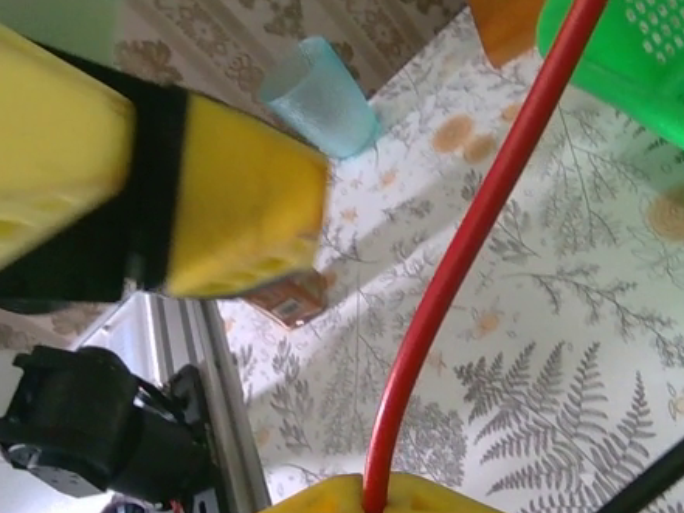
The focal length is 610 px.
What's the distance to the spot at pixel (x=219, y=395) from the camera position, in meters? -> Approximately 0.514 m.
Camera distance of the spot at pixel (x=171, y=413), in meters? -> It's roughly 0.473 m from the lens.
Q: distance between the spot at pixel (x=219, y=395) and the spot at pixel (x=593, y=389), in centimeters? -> Straight line: 31.4 cm.
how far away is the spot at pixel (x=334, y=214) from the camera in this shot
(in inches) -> Estimated at 21.8 in.
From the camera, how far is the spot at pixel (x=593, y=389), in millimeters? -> Around 314 mm.
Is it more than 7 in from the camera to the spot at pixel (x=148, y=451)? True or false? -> true
